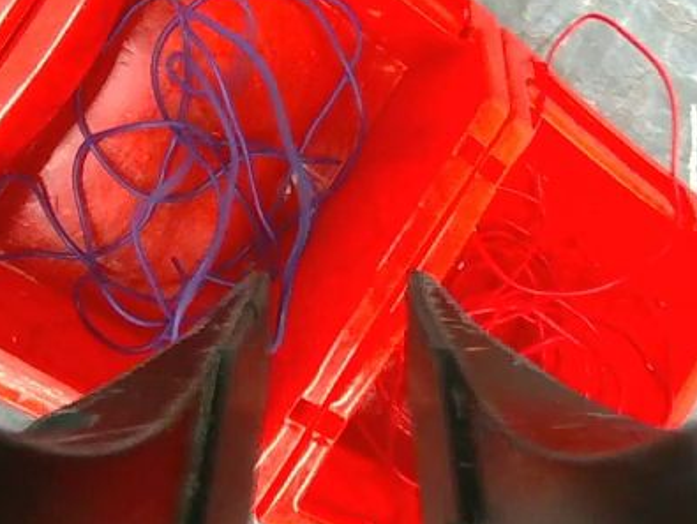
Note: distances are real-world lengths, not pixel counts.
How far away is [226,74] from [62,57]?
0.274 feet

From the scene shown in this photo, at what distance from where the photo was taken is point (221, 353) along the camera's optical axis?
0.102 meters

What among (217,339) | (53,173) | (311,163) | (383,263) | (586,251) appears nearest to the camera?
(217,339)

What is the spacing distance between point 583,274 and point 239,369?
0.232m

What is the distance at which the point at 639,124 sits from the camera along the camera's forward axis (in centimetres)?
30.8

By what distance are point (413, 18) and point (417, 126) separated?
0.036 m

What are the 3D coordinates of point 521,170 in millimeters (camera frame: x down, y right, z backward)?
(-38, 72, -285)

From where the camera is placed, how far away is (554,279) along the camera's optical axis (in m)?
0.301

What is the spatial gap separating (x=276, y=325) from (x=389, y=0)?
11.4 cm

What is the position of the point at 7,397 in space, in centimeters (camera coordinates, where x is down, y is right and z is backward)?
(3.3, -8.4, -17.2)

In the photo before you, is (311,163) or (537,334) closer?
(311,163)

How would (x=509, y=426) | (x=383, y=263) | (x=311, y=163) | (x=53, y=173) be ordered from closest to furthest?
(x=509, y=426)
(x=383, y=263)
(x=53, y=173)
(x=311, y=163)

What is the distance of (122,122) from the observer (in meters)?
0.240

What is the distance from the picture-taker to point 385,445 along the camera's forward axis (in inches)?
11.55

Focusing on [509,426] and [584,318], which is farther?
[584,318]

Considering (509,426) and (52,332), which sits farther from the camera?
(52,332)

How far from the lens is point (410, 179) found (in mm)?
210

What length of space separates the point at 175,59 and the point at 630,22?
19.7 cm

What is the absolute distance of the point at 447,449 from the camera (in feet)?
0.303

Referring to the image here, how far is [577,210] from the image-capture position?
29.4 cm

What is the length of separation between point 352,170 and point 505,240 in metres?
0.077

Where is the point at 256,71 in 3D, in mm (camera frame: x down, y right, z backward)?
(-70, -34, -249)

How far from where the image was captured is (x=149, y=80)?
0.784ft
